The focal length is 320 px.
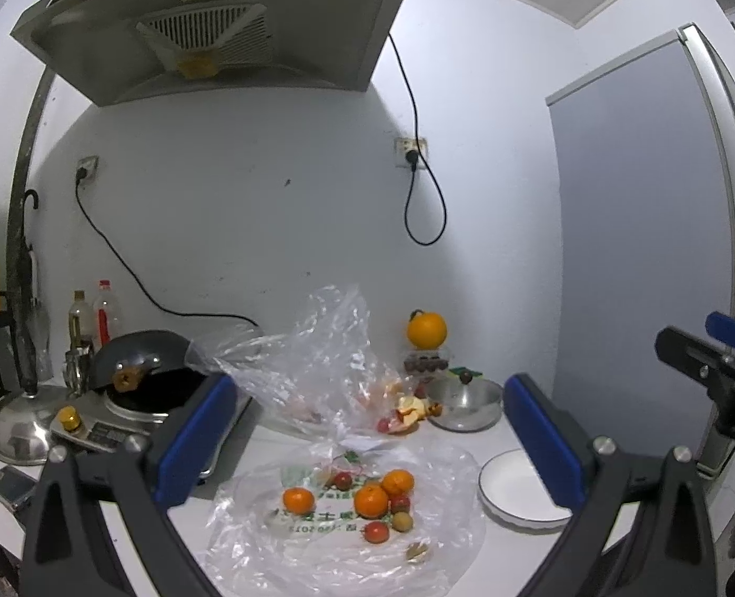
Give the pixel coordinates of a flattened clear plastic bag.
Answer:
[328,567]

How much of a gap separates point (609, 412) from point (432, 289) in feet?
1.876

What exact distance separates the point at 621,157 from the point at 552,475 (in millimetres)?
729

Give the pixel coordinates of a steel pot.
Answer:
(467, 404)

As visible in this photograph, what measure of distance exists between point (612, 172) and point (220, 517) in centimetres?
91.5

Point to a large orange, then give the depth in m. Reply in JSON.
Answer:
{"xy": [426, 330], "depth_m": 0.737}

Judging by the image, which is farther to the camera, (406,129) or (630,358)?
(406,129)

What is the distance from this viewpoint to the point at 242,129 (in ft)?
2.432

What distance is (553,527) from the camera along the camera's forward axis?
27.3 cm

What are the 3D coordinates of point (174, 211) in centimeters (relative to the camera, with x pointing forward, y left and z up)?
(72.7, 51.6, 22.7)

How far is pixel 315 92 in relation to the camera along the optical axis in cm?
76.6

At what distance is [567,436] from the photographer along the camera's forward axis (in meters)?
0.070

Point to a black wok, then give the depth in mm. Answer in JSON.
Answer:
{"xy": [149, 367], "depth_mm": 481}

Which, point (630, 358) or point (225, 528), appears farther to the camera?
point (630, 358)

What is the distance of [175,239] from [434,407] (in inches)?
29.41

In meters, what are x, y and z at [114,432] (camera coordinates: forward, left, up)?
(0.341, 0.376, -0.205)

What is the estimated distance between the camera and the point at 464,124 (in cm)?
85.0

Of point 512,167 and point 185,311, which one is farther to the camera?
point 512,167

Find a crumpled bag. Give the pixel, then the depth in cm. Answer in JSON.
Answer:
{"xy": [317, 362], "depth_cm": 52.4}

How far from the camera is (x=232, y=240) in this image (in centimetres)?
76.4

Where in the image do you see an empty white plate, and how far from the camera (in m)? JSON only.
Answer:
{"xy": [512, 493], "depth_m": 0.358}

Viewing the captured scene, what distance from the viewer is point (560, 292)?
95.3cm

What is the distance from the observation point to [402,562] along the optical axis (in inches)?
10.31
